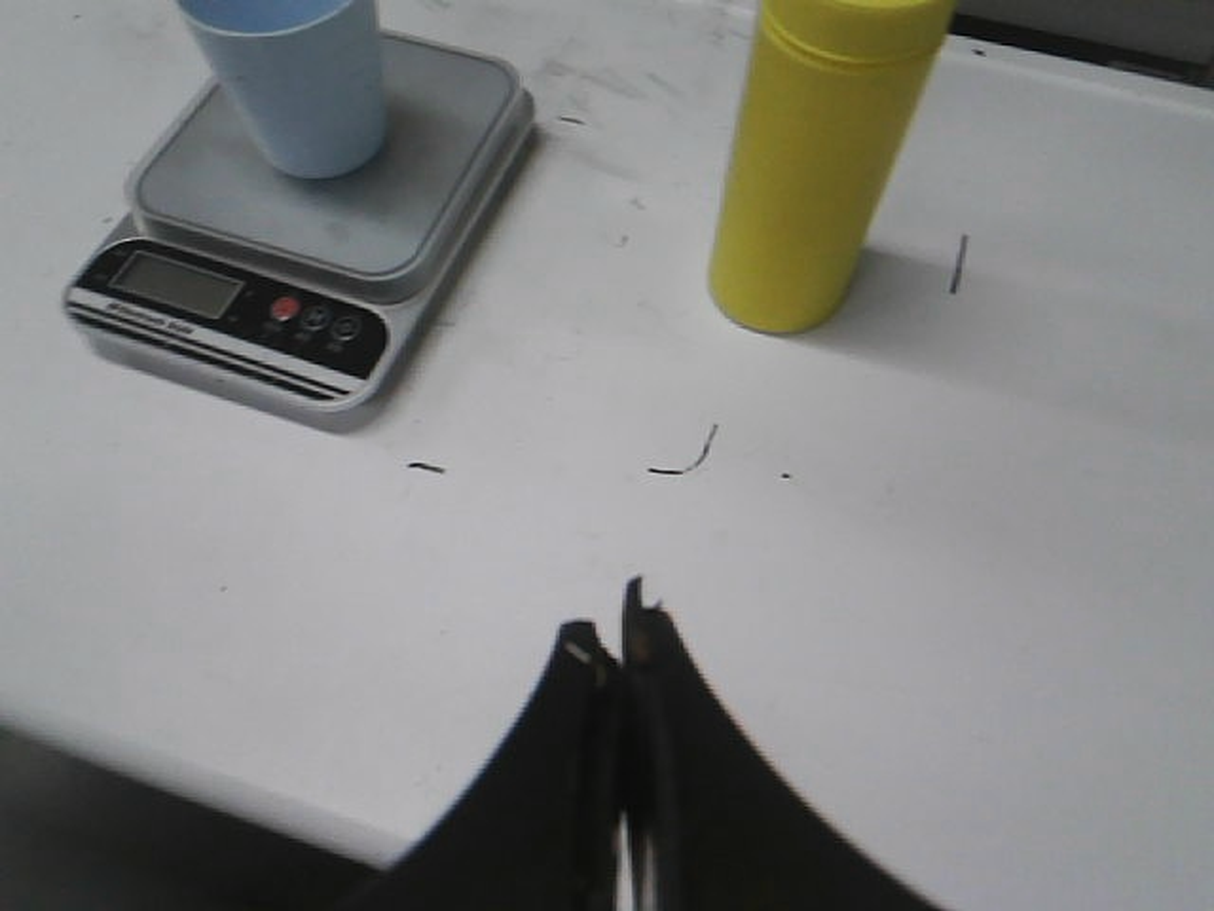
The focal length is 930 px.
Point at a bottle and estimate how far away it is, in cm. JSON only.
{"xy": [841, 67], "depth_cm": 29.1}
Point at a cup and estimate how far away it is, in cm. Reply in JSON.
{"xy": [296, 65], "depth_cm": 34.9}
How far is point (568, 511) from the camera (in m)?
0.376
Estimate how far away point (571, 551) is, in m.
0.368
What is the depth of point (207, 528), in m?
0.370
